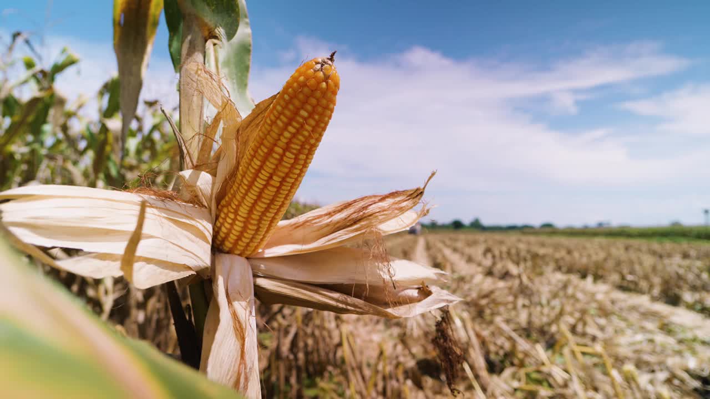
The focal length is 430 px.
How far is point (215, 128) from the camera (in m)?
0.40
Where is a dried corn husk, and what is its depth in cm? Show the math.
Pixel: (231, 328)
Edges: (228, 255), (234, 388)
Apparent span = sqrt((234 - 228)**2 + (388 - 255)**2) = 133 px
Actual span ~ 10.5 cm
Depth = focal length * actual span / apparent span = 430 * 10.5 / 133 = 33.9 cm
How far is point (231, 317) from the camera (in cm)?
34.3
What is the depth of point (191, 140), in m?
0.40
